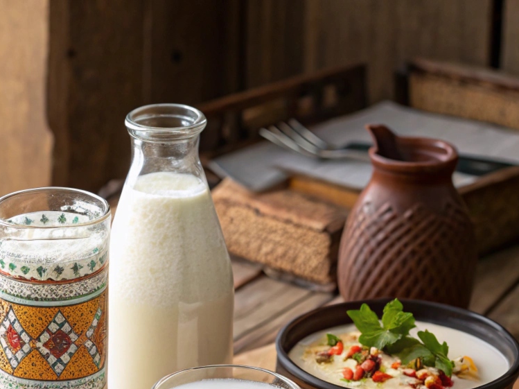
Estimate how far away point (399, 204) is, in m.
1.447
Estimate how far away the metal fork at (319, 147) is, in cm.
175.4
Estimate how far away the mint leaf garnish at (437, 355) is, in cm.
126.1
